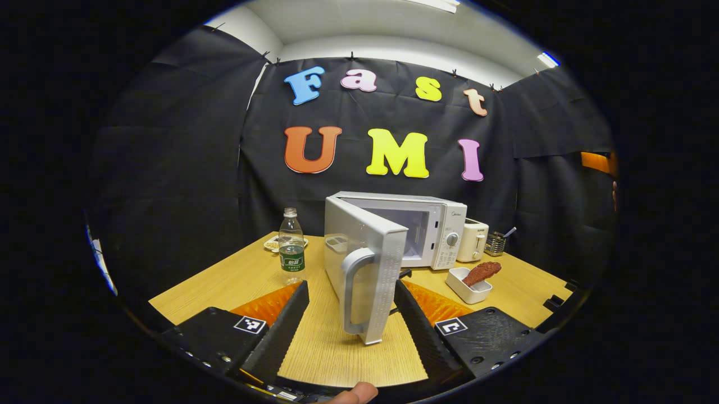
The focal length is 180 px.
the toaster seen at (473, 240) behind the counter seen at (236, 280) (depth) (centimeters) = 18.8
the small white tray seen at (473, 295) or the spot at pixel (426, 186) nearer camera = small white tray seen at (473, 295)
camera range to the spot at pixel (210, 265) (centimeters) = 60.8
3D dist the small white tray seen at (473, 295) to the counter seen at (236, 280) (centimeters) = 54.8
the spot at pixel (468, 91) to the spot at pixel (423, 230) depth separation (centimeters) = 33.8
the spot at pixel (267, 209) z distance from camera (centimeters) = 84.4
